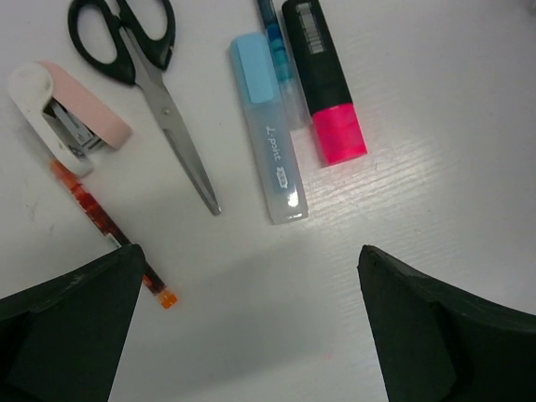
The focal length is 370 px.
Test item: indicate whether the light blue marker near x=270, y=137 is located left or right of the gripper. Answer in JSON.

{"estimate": "right"}

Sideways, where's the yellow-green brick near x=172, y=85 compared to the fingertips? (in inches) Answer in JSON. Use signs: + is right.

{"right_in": null}

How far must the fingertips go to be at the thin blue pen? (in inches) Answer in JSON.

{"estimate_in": 5.6}

